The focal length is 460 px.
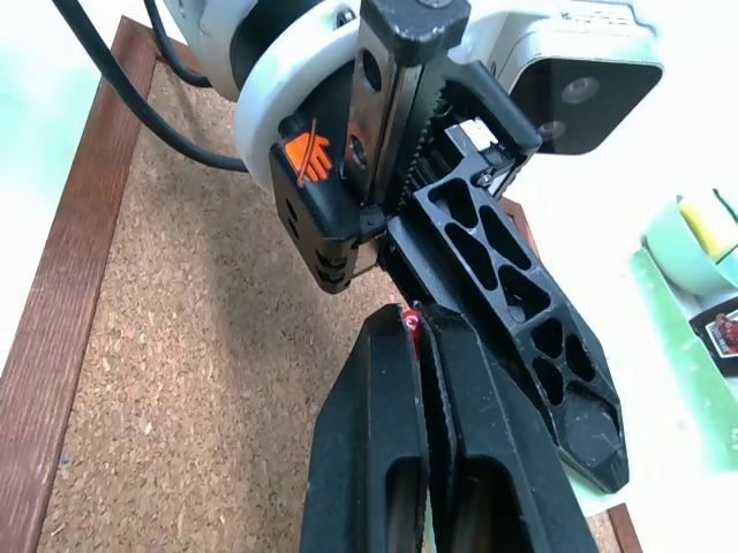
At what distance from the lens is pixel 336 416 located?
0.066m

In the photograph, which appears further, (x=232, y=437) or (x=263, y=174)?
(x=232, y=437)

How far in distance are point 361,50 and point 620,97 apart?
0.095m

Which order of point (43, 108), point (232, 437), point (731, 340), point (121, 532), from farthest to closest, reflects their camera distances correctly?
1. point (731, 340)
2. point (43, 108)
3. point (232, 437)
4. point (121, 532)

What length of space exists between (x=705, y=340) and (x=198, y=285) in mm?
502

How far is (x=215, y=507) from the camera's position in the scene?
133mm

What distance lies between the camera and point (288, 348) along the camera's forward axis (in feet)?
0.570

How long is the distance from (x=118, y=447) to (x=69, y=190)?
0.092m

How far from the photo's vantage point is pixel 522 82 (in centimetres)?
12.7

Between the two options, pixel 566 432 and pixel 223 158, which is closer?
pixel 566 432

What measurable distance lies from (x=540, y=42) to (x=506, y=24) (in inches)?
0.46

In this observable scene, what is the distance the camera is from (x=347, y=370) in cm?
7.6

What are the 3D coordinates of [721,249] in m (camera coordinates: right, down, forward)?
(0.362, -0.027, 0.454)

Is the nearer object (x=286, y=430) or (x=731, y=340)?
(x=286, y=430)

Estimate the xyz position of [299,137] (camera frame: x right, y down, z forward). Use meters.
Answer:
(-0.016, -0.033, 0.106)

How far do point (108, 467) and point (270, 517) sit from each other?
51 mm

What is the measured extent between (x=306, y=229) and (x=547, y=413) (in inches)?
2.69

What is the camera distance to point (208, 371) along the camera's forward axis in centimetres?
15.1

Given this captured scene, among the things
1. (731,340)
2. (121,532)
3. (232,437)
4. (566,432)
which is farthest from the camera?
(731,340)

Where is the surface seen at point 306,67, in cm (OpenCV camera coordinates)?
(-1.3, -4.7, 10.0)

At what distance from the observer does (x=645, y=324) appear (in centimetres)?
41.1

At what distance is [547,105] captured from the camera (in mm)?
135

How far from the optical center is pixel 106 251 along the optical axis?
0.495ft
